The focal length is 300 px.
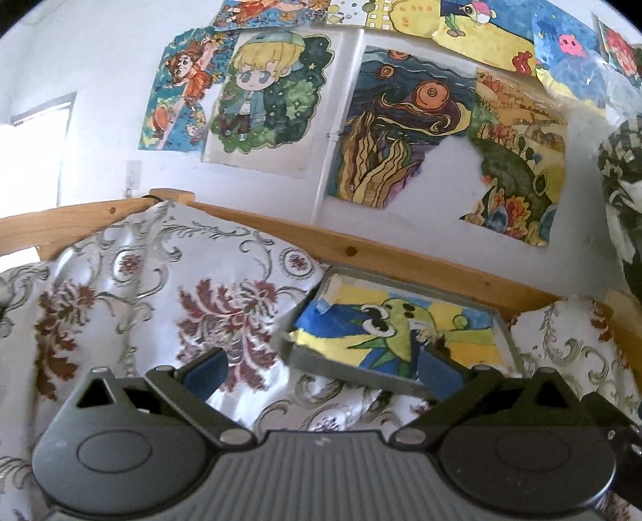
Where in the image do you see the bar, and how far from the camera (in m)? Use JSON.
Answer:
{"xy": [421, 331], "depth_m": 0.469}

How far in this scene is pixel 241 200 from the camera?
25.41 inches

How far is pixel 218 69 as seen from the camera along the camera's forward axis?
0.57 m

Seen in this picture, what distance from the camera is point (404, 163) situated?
566mm

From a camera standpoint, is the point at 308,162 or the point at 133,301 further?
the point at 308,162

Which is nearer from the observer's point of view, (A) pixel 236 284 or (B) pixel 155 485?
(B) pixel 155 485

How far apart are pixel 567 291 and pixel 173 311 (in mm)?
821

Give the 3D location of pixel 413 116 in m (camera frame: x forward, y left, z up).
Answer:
(0.535, -0.187, 0.337)

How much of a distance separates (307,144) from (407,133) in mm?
213

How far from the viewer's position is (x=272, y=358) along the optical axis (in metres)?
0.38

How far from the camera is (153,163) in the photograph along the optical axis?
2.171 ft

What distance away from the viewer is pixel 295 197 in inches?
24.51

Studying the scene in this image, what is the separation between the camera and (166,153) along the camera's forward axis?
64.7 cm

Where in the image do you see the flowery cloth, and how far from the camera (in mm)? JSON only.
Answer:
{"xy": [168, 297], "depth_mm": 336}

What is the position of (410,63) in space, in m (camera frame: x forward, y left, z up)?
(0.501, -0.188, 0.468)

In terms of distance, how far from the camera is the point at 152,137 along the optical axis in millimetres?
644

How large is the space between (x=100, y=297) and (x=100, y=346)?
7.0 cm

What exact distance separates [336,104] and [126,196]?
2.065 feet

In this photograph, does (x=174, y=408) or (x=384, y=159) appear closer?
(x=174, y=408)
